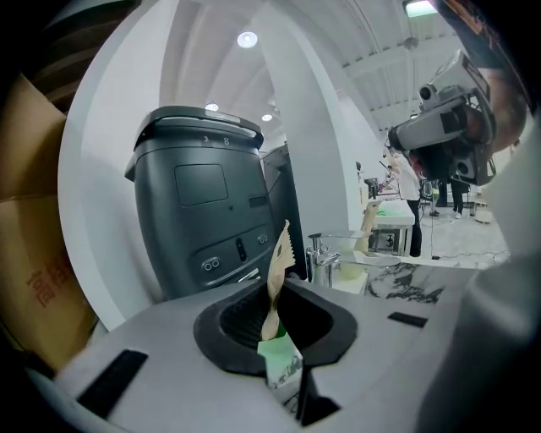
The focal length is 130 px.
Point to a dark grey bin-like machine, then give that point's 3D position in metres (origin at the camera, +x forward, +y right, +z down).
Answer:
(202, 212), at (0.370, -0.215, -0.006)

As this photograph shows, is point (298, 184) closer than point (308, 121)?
No

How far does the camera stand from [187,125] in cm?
31.2

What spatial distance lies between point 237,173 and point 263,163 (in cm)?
54.6

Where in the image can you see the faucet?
(322, 254)

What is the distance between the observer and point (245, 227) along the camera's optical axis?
48.3 cm

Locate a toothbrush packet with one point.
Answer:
(277, 270)

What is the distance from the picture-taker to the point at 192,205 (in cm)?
35.1

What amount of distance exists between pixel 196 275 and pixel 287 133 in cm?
70.1

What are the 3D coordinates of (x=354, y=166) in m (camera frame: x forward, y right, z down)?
(0.490, 0.372, -0.217)

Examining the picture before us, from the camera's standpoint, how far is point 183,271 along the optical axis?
0.322m

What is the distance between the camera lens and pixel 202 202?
14.62 inches

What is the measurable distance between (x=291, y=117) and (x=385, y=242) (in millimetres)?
1786

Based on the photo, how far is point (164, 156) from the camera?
0.959 feet

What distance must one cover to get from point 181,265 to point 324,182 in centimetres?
58.5

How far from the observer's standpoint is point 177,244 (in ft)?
1.048

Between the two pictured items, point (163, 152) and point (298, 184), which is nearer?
point (163, 152)

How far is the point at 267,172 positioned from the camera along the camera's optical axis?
92.5cm

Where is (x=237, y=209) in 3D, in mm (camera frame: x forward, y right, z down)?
(461, -123, -20)

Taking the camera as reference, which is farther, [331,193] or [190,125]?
[331,193]
